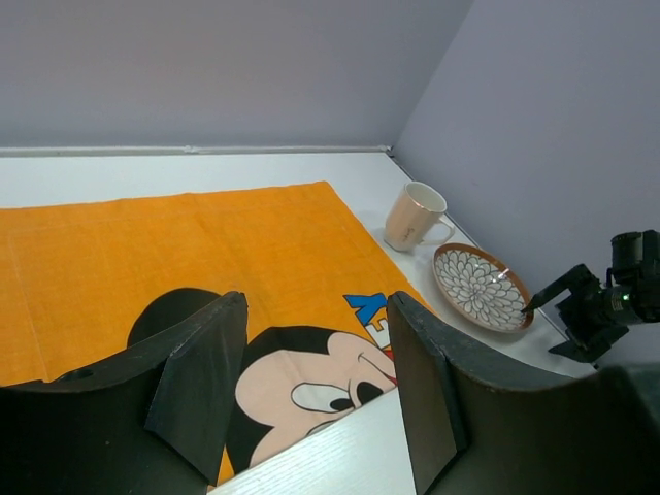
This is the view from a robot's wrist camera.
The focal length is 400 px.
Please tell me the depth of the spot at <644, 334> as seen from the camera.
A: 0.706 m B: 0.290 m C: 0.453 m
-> A
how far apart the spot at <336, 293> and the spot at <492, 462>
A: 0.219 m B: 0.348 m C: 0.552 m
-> C
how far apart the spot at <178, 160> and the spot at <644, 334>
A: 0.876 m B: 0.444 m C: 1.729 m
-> A
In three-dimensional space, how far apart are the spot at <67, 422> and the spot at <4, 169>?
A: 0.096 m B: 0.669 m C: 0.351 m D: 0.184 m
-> B
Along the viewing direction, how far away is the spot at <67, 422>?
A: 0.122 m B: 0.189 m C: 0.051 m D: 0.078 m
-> C
